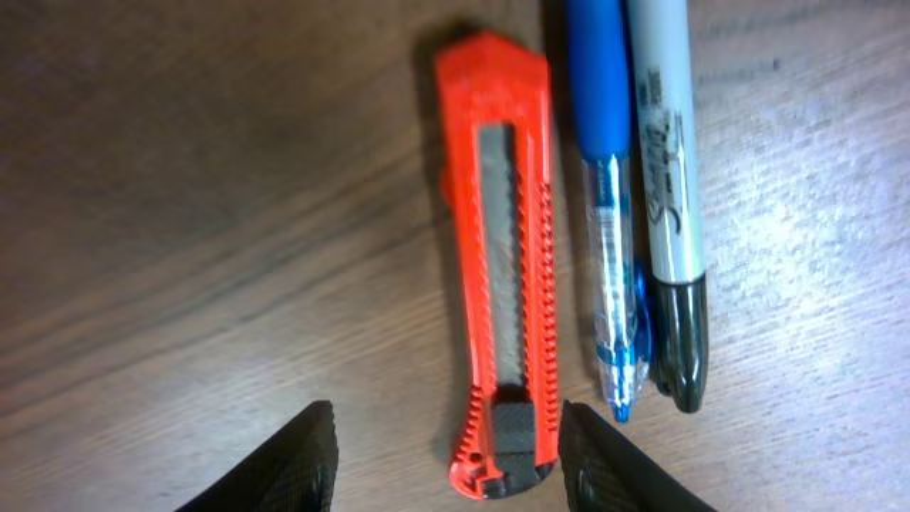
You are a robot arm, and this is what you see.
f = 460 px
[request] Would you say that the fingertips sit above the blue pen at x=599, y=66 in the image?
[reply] no
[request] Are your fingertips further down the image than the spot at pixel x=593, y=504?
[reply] no
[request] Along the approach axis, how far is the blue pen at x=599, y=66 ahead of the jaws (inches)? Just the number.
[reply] 1.3
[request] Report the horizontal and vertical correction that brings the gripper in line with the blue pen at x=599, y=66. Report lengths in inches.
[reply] right: 1.2, up: 2.6
